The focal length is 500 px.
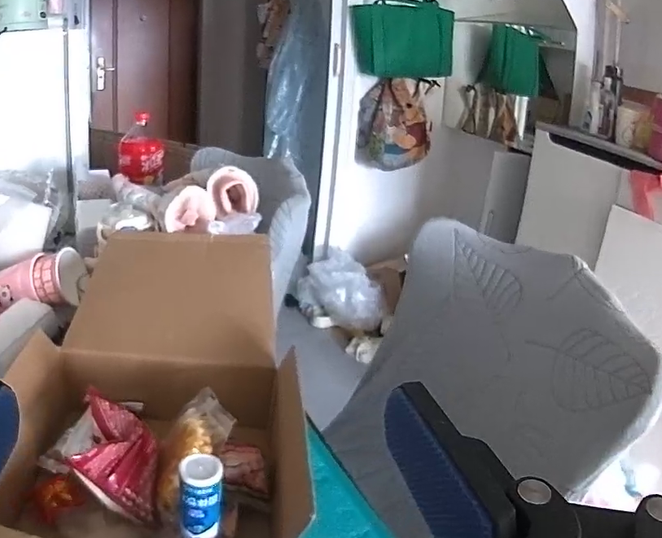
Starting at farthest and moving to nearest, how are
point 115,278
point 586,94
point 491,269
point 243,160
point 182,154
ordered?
point 586,94 → point 182,154 → point 243,160 → point 491,269 → point 115,278

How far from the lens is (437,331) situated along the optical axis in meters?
0.70

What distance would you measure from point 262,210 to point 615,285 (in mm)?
1232

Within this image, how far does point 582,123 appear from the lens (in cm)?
171.0

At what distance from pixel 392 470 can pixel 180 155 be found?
2.579 feet

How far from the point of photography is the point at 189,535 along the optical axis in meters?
0.31

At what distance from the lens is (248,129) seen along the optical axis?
3.23 metres

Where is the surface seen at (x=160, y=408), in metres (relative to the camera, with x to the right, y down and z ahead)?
(-0.182, 0.157, 0.518)

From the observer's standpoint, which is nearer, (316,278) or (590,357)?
(590,357)

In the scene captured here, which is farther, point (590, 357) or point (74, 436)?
point (590, 357)

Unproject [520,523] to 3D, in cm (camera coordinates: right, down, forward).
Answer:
(3.7, 4.5, 7.9)

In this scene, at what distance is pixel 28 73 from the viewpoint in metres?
0.91

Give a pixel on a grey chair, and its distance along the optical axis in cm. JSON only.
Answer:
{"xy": [523, 365], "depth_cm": 58.6}

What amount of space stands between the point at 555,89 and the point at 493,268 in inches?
142.81

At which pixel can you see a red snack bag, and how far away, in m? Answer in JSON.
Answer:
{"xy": [124, 458], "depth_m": 0.355}

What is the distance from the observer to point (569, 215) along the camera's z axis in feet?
5.24

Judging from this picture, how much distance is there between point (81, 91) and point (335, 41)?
1254mm

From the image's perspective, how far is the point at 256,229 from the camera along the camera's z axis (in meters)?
0.74

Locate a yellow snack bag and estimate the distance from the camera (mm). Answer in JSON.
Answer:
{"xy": [193, 434], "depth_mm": 393}

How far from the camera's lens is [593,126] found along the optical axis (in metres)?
1.52
